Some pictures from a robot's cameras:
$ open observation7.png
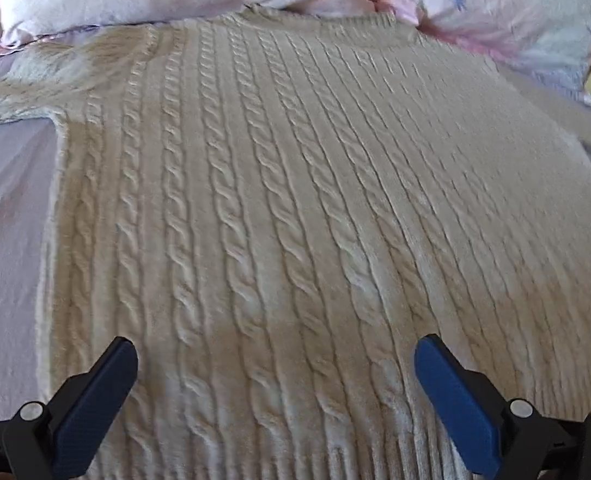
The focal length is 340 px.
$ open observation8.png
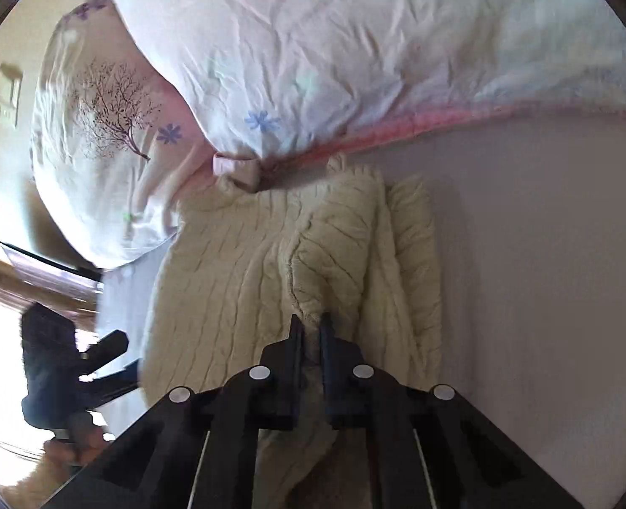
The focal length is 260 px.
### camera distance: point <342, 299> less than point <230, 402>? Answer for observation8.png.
Nope

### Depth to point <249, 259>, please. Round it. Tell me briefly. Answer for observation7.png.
Its depth is about 18 centimeters.

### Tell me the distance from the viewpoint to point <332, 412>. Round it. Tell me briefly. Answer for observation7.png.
Depth: 14 centimeters.

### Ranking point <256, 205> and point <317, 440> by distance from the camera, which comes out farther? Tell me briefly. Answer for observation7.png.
My answer is point <256, 205>.

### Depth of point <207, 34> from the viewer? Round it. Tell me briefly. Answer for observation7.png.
Roughly 37 centimeters from the viewpoint.

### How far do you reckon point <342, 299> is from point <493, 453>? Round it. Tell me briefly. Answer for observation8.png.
I get 9 centimeters.

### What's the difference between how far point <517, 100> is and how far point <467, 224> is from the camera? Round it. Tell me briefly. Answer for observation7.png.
It's 16 centimeters deeper.

